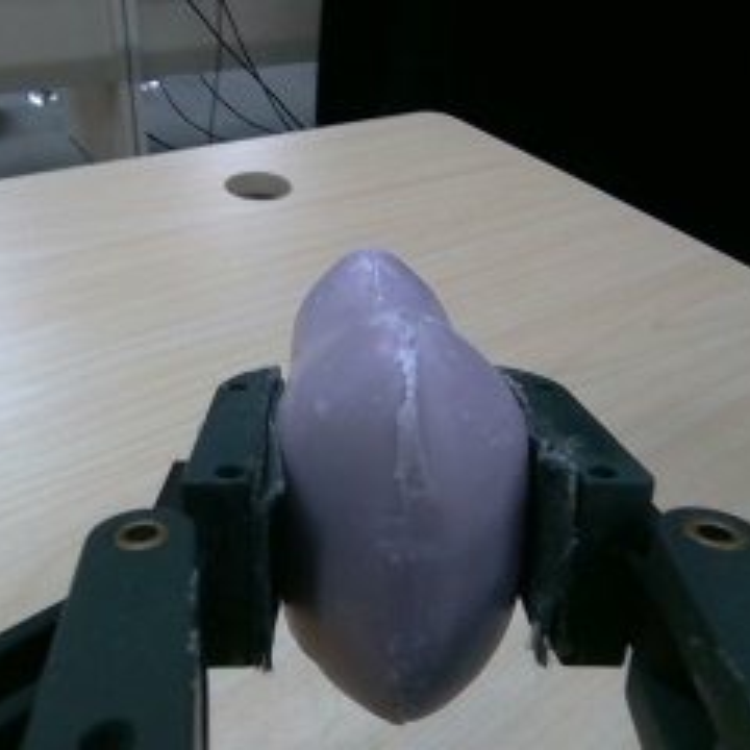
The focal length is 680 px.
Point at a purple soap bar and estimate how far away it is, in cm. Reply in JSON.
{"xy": [401, 435], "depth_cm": 7.3}
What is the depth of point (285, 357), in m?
0.355
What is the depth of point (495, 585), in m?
0.079
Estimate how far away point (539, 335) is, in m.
0.389
